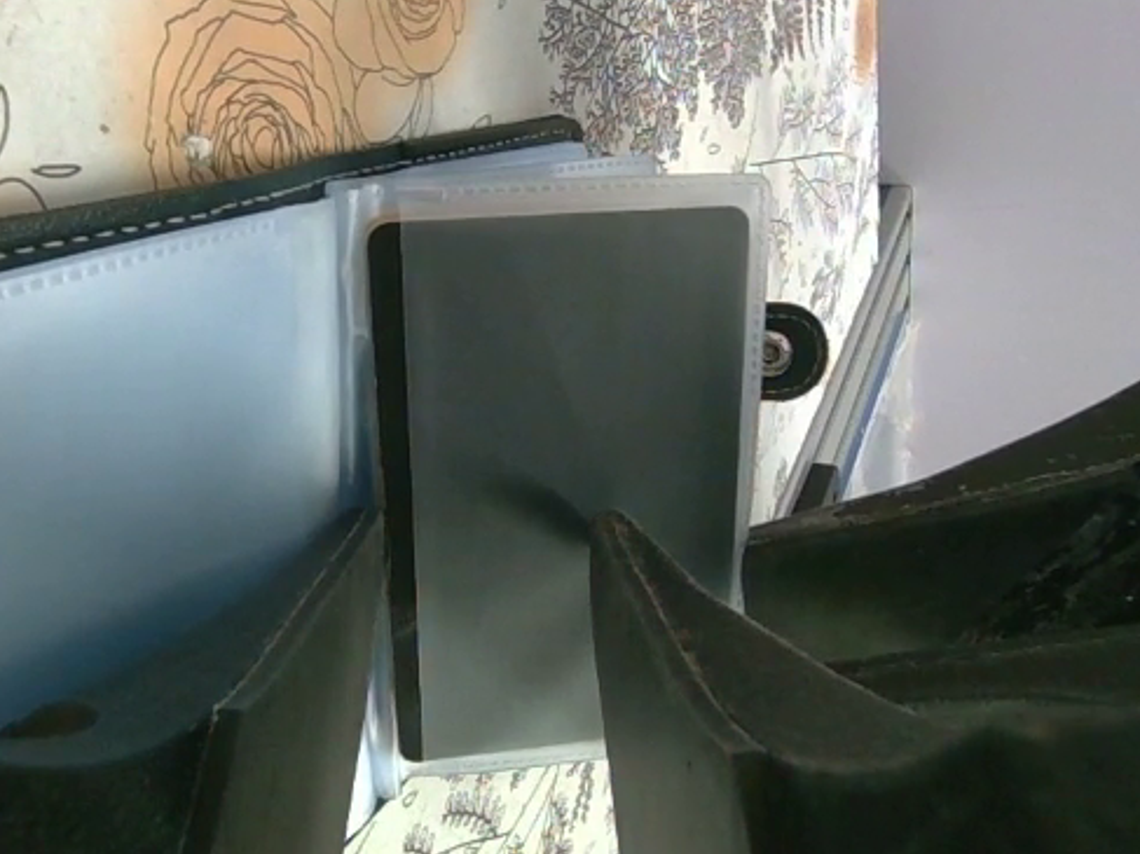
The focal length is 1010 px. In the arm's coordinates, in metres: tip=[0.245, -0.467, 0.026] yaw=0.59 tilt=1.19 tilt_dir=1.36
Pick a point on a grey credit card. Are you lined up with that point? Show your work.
Grey credit card: pixel (565, 340)
Where the gripper would land, going straight down: (484, 523)
Offset right in the picture ≈ 0.003 m
Offset up in the picture ≈ 0.028 m
Picture right, in the arm's axes = (cos(yaw), sin(yaw)) = (cos(0.59), sin(0.59)) = (0.831, 0.556)
Picture up, in the arm's axes = (-sin(yaw), cos(yaw)) = (-0.556, 0.831)
Move = offset right × picture right + offset up × picture up = 0.003 × (0.831, 0.556) + 0.028 × (-0.556, 0.831) = (-0.013, 0.025) m
New position = tip + move = (0.245, -0.467) + (-0.013, 0.025) = (0.232, -0.442) m
Length of the move = √((-0.013)² + 0.025²) = 0.028 m
Lined up (within 0.02 m)? 0.028 ≥ 0.02, so no
